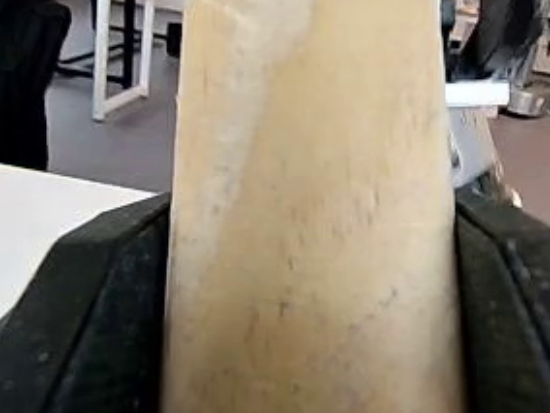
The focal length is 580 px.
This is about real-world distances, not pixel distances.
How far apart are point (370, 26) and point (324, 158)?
1.9 centimetres

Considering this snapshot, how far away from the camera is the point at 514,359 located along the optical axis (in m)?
0.062

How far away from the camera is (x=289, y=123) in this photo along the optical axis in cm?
7.6

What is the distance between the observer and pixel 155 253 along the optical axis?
7.8 cm

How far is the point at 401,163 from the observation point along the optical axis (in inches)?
2.92

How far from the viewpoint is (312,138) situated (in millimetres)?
76

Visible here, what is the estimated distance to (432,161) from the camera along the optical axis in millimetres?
75

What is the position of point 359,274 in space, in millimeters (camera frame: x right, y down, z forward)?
(11, 8, 73)

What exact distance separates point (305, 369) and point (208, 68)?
0.134ft

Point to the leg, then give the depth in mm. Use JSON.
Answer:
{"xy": [316, 148], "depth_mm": 76}

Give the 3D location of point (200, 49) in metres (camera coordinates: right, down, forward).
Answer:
(-0.010, -0.022, 0.080)

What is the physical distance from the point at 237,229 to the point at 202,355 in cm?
1.6

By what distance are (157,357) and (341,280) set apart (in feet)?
0.084

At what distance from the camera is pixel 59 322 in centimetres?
6.2

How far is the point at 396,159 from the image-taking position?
2.92 inches
